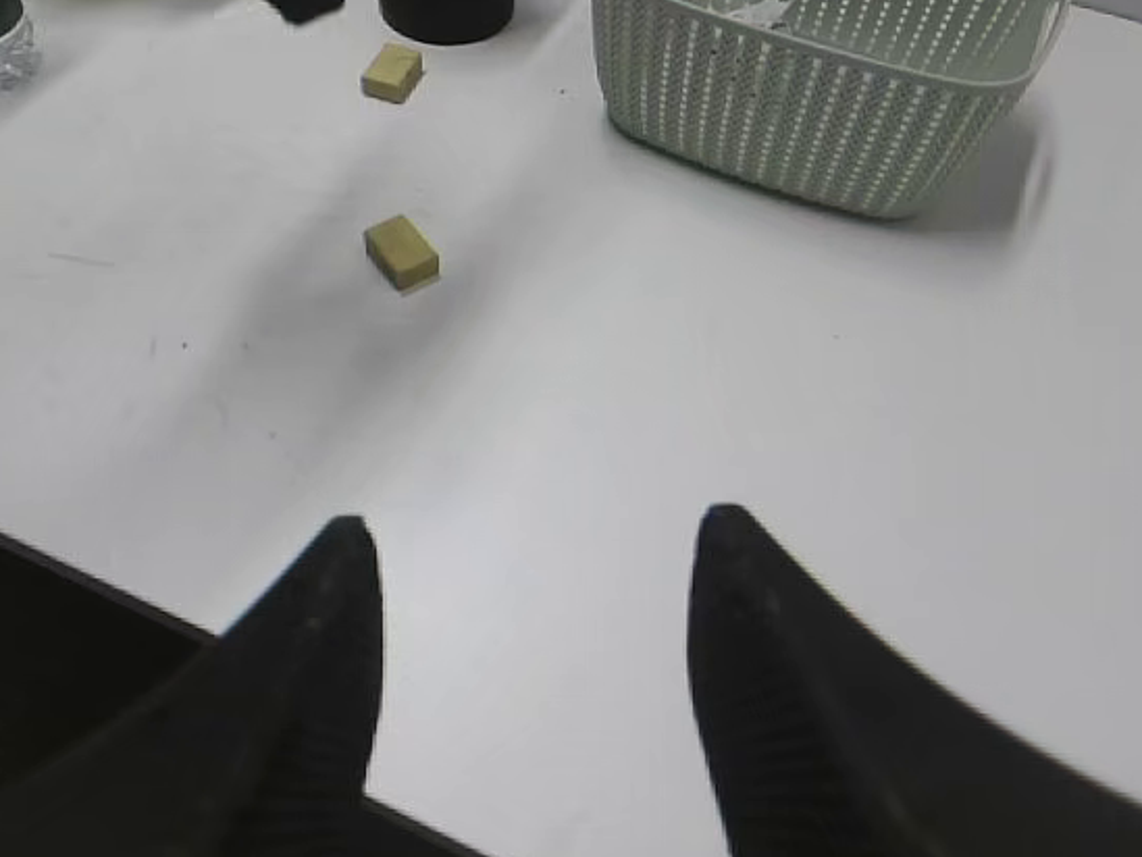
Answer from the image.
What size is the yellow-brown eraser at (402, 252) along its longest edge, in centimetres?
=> approximately 3.5 centimetres
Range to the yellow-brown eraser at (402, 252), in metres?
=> approximately 0.446 metres
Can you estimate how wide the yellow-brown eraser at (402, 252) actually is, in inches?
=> approximately 0.9 inches
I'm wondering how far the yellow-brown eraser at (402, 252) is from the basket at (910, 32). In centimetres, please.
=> approximately 30.0 centimetres
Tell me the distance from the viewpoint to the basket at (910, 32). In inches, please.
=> approximately 21.3 inches
